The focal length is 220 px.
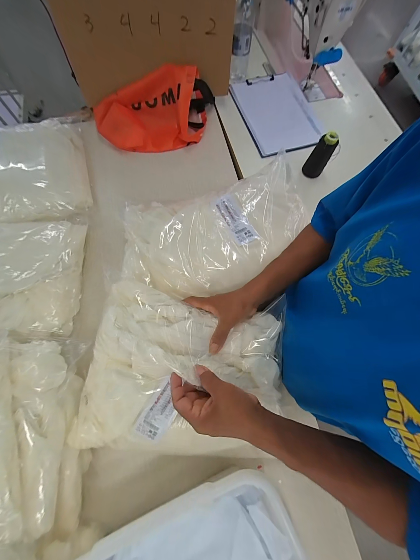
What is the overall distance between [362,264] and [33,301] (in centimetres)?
54.7

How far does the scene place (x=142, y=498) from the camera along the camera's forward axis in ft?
1.323

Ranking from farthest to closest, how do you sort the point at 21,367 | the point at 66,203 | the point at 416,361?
the point at 66,203, the point at 21,367, the point at 416,361

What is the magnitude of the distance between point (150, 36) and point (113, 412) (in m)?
0.792

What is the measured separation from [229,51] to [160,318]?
0.744m

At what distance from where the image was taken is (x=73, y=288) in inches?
18.92

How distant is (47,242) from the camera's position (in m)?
0.477

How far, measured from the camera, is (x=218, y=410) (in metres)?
0.279

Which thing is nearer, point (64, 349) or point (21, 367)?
point (21, 367)

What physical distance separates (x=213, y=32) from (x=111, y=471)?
956 mm

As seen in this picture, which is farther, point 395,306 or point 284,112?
point 284,112

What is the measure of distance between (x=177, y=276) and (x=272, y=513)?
15.63 inches

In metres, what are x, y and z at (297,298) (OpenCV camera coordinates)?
(0.141, 0.030, 0.354)

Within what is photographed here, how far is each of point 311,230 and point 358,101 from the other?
24.03 inches

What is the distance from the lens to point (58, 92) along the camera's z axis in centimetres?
139.4

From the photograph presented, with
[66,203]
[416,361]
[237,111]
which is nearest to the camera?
[416,361]

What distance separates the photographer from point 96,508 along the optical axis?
38.9cm

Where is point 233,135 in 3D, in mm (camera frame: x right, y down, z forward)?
(69, -419, 638)

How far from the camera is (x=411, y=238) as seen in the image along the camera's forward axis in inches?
7.15

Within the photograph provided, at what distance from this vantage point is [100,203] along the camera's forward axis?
563 millimetres

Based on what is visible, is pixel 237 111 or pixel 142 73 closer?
pixel 142 73

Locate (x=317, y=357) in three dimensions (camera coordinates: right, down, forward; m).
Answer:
(0.144, 0.104, 0.295)

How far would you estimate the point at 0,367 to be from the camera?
0.360m
